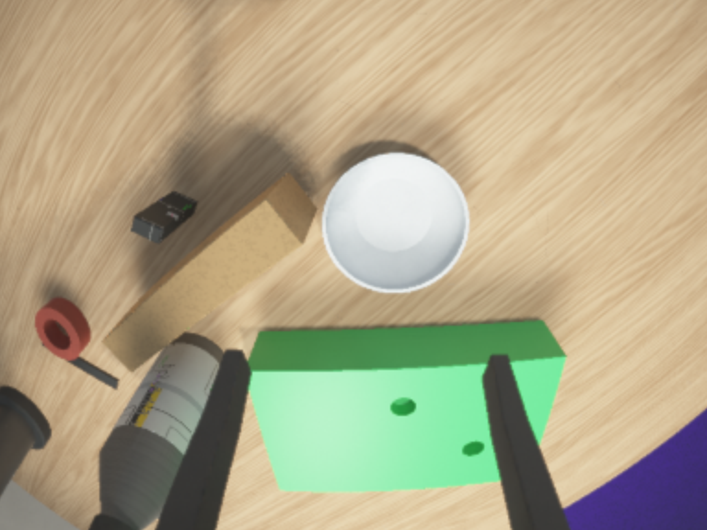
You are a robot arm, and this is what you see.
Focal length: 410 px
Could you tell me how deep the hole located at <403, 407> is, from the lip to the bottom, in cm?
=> 1.2
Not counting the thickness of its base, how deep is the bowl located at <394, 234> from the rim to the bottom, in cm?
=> 2.3
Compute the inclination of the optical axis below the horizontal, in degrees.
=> 66
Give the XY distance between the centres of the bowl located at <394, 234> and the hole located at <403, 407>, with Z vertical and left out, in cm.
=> 12.2
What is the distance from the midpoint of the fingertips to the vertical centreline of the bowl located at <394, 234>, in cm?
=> 1.9
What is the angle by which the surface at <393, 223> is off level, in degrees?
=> 0
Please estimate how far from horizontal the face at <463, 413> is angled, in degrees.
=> 0
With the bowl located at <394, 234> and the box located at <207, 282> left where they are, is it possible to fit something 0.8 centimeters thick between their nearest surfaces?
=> no
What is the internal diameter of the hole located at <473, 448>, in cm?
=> 1.8
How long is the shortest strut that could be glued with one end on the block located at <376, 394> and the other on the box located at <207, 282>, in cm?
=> 4.8
